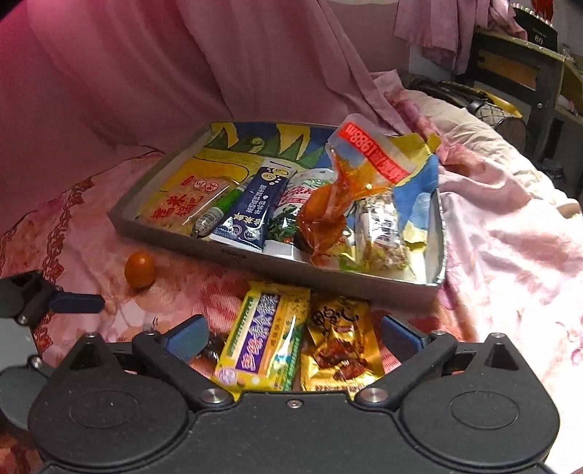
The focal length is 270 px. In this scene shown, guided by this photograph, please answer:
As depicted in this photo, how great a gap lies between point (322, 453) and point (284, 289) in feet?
0.603

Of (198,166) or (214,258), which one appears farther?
(198,166)

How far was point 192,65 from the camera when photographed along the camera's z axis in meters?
0.430

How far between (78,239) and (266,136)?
0.323 m

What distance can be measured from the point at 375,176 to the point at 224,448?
192mm

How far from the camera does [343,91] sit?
0.493 metres

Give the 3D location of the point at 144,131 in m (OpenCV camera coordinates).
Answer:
(-0.301, -0.238, 0.449)

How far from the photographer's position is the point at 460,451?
3.4 cm

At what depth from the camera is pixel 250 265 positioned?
0.237 metres

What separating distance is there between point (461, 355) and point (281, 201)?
25.1cm

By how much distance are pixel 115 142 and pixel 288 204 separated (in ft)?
1.450

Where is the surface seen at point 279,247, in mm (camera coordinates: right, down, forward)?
(-13, -3, 231)

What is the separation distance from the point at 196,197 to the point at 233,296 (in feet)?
0.447

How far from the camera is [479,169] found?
0.962ft

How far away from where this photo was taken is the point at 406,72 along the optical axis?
64.7 cm

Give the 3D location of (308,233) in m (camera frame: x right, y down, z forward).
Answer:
(0.010, -0.013, 0.205)

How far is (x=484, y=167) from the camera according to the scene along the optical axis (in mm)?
289

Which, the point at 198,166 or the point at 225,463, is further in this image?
the point at 198,166

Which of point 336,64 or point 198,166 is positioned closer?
point 198,166

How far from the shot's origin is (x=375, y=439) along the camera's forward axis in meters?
0.043

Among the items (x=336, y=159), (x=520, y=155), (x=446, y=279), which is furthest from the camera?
(x=520, y=155)

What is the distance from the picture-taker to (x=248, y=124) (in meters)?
0.416

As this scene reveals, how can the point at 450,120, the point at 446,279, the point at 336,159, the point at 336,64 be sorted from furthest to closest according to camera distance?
the point at 336,64 → the point at 450,120 → the point at 446,279 → the point at 336,159
